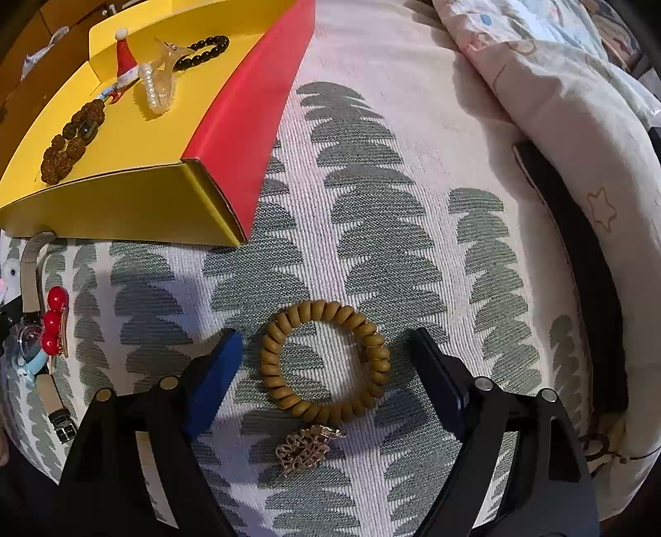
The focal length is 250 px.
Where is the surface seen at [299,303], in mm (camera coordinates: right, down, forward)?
(-11, 16, 107)

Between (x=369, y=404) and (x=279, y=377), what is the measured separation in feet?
0.130

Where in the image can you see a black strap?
(578, 267)

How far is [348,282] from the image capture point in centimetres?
11.3

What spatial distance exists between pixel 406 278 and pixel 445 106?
0.484 feet

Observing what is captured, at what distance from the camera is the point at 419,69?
0.542 ft

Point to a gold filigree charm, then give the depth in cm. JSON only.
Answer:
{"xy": [307, 447], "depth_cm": 9.4}

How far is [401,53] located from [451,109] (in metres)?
0.082

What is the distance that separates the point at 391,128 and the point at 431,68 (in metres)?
0.117

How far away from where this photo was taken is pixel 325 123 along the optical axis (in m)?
0.131

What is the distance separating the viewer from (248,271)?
10.9cm

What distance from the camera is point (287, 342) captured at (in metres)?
0.106

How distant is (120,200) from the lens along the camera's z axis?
68mm

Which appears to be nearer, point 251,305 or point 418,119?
point 251,305

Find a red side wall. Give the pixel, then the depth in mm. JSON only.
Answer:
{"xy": [248, 115], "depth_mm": 78}

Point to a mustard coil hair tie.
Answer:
[273,359]

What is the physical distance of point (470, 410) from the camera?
0.061 metres

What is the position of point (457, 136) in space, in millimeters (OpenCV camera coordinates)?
(92, -90, 147)

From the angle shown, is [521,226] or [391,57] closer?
[521,226]

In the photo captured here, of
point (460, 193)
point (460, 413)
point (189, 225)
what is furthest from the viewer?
point (460, 193)

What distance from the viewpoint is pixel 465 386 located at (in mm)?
68
